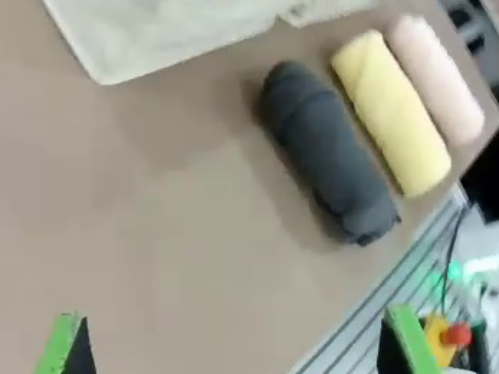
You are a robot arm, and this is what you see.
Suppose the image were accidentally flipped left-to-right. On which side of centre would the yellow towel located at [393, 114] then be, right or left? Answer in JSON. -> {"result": "left"}
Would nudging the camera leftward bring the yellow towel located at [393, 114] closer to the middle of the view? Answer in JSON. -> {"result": "no"}
